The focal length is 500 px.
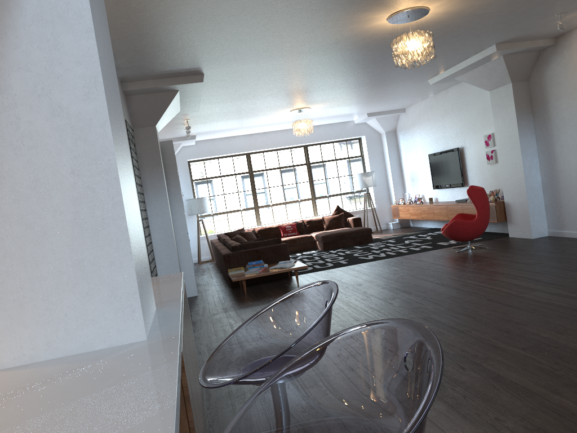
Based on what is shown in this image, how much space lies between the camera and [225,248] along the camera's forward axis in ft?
29.1

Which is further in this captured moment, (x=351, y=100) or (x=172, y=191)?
(x=351, y=100)

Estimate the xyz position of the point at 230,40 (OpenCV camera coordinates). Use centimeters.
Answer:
(-60, -182, 518)

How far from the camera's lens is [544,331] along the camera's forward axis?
378 cm

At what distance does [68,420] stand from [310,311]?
0.82 m

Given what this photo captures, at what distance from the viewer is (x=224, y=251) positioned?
27.1 feet

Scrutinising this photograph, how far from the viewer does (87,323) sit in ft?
6.08

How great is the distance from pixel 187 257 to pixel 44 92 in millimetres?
5985

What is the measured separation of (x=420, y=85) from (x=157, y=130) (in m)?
5.16

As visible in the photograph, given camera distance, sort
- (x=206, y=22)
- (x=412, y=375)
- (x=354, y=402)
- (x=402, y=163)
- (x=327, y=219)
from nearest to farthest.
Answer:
(x=412, y=375)
(x=354, y=402)
(x=206, y=22)
(x=327, y=219)
(x=402, y=163)

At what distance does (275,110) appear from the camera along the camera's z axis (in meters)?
9.84

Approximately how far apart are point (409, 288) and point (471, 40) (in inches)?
137

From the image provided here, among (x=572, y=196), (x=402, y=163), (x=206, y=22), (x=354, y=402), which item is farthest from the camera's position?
(x=402, y=163)

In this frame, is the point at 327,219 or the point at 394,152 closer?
the point at 327,219

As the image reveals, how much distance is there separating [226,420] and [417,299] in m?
2.89

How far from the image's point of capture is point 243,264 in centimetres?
788

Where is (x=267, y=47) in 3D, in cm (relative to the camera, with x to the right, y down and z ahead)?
(-24, -190, 562)

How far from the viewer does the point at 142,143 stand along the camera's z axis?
6.89 metres

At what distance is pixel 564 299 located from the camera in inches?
178

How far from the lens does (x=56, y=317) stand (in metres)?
1.83

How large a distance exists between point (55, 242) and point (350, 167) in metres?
12.1

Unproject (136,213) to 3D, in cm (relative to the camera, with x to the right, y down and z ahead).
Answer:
(-70, -1, 230)

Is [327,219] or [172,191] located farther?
[327,219]
